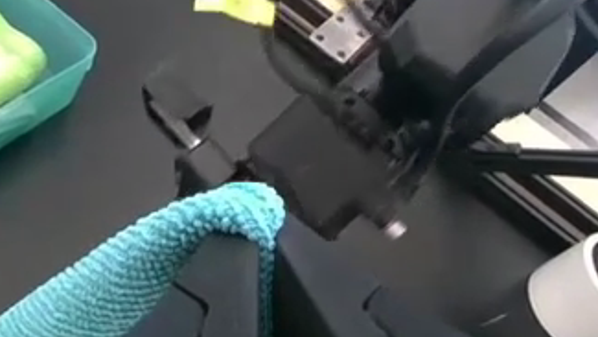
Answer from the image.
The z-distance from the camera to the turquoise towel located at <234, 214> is 9.4 centimetres.
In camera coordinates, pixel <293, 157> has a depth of 26.2 centimetres.
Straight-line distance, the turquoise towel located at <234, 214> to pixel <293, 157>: 16.8 centimetres.
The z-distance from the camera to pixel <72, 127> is 49.8 centimetres.
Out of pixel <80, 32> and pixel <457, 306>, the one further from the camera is pixel <457, 306>.
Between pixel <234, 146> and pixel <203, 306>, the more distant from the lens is pixel <234, 146>.
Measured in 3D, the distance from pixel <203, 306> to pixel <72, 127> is 47.1 centimetres.
